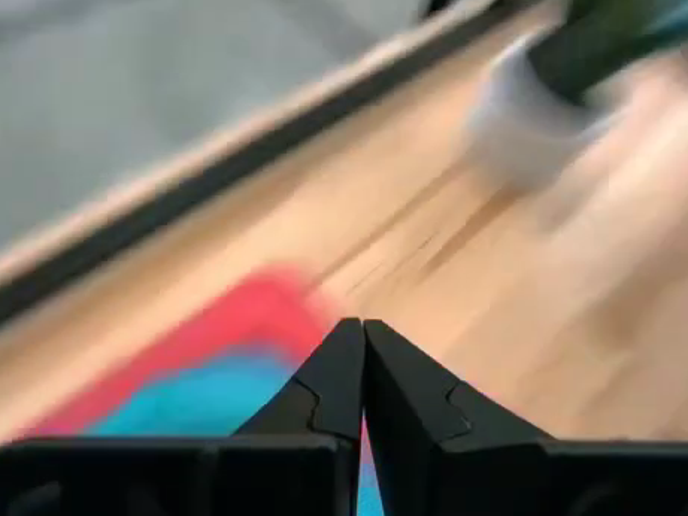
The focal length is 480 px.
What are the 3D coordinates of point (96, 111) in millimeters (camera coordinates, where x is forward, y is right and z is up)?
(1289, -678, 402)

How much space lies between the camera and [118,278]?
30.3 cm

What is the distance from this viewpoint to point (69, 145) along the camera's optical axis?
48.11 inches

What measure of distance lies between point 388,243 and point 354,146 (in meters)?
0.089

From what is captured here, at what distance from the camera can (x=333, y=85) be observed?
1.316 feet

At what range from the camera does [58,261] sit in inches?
11.63

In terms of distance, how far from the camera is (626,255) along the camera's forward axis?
1.306 ft

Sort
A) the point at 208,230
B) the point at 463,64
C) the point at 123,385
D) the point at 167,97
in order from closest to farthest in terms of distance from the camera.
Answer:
the point at 123,385, the point at 208,230, the point at 463,64, the point at 167,97

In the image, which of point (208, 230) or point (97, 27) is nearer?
point (208, 230)

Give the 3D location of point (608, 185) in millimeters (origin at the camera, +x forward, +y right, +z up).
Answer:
(430, 231, 63)

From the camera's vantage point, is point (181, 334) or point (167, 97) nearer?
point (181, 334)

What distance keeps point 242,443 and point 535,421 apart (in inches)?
12.94

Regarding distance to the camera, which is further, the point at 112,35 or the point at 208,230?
the point at 112,35

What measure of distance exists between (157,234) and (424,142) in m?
0.227

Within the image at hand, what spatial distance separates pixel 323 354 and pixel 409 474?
24 millimetres

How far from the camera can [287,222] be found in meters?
0.347

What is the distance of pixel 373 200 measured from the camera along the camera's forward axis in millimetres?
371

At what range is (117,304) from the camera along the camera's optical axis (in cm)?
29.6

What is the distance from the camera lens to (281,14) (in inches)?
64.01

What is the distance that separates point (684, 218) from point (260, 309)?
14.85 inches

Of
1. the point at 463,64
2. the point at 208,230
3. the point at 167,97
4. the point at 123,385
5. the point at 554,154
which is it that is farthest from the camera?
the point at 167,97

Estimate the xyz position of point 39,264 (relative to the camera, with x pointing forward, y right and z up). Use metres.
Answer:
(0.292, -0.190, -0.004)

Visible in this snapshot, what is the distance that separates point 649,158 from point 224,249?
39.7 centimetres
